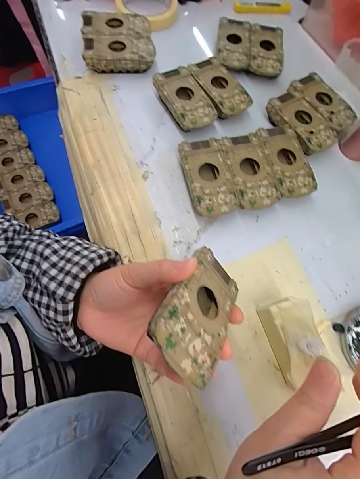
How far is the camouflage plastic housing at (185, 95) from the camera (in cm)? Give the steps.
Opposite edges: (165, 71), (203, 127)
True size ≈ 8.9 cm
Apparent size = √((203 − 165)² + (127 − 71)²) = 68 px
Focal length ≈ 240 px
Distance from the camera = focal length × true size ÷ apparent size = 240 × 8.9 ÷ 68 = 31.4 cm
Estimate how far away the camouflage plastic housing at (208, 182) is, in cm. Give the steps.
Opposite edges: (196, 141), (219, 215)
True size ≈ 9.1 cm
Apparent size = √((219 − 196)² + (215 − 141)²) = 77 px
Distance from the camera = focal length × true size ÷ apparent size = 240 × 9.1 ÷ 77 = 28.4 cm
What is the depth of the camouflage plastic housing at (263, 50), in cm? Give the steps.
Opposite edges: (269, 26), (264, 77)
True size ≈ 7.8 cm
Apparent size = √((269 − 264)² + (77 − 26)²) = 51 px
Distance from the camera = focal length × true size ÷ apparent size = 240 × 7.8 ÷ 51 = 36.7 cm
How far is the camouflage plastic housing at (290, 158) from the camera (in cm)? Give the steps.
Opposite edges: (274, 127), (302, 196)
True size ≈ 9.4 cm
Apparent size = √((302 − 274)² + (196 − 127)²) = 74 px
Distance from the camera = focal length × true size ÷ apparent size = 240 × 9.4 ÷ 74 = 30.5 cm
